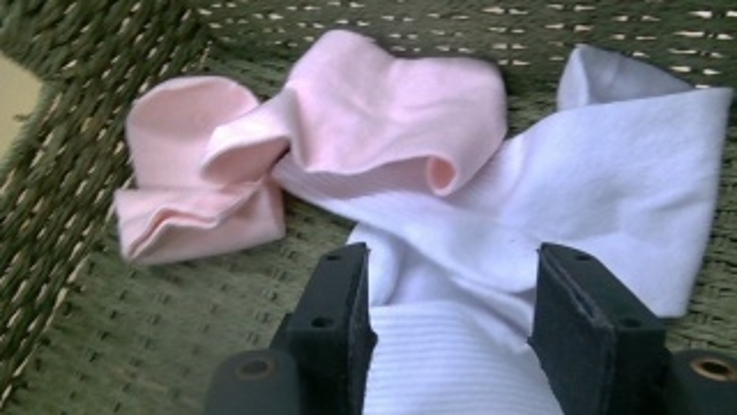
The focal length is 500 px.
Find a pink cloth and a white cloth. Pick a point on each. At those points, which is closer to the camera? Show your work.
Pink cloth: at (374, 111), depth ≈ 22.2 cm
White cloth: at (597, 183), depth ≈ 18.3 cm
Compare the depths: 18.3 < 22.2
Answer: white cloth
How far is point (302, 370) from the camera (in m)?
0.073
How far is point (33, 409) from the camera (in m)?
0.243
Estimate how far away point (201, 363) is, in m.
0.229
